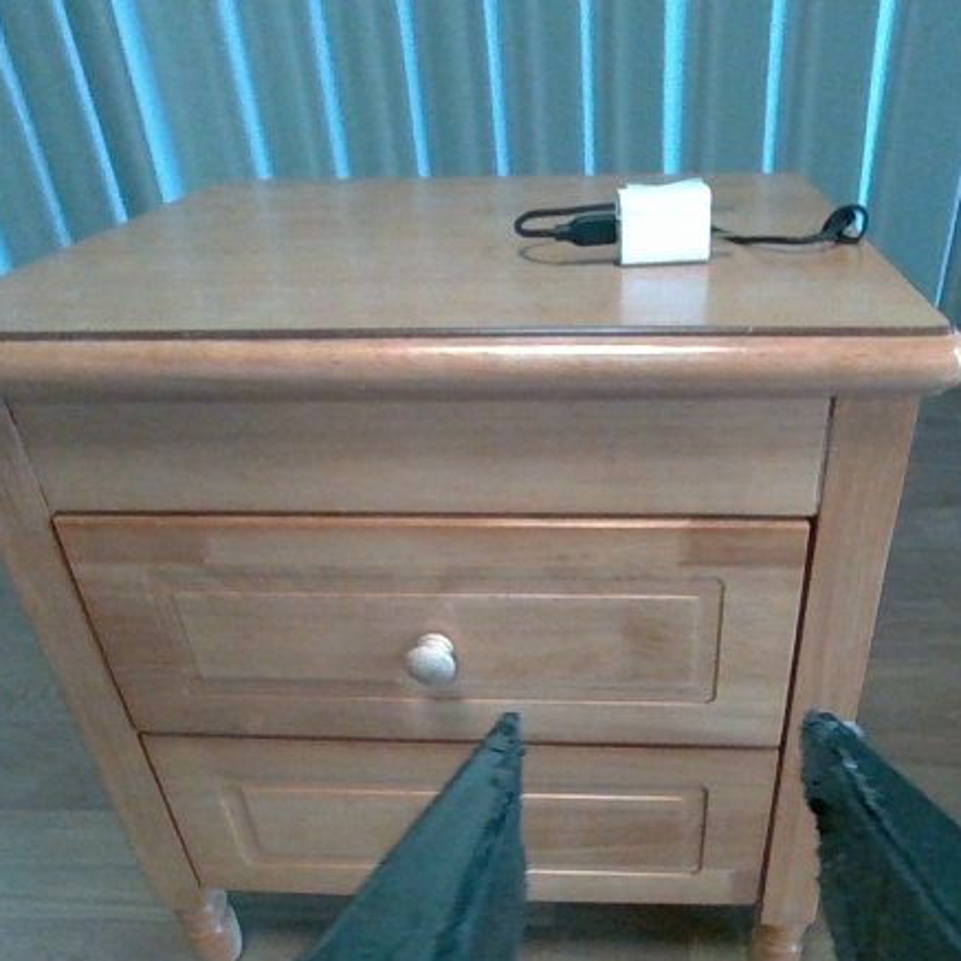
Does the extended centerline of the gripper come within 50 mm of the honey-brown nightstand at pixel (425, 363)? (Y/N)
N

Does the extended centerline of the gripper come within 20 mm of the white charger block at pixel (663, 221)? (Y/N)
N

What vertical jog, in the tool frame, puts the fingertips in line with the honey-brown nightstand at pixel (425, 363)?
down 4.9 cm

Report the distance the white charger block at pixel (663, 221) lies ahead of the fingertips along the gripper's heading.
about 38.6 cm

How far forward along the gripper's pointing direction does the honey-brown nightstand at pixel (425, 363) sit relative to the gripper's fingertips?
about 27.5 cm

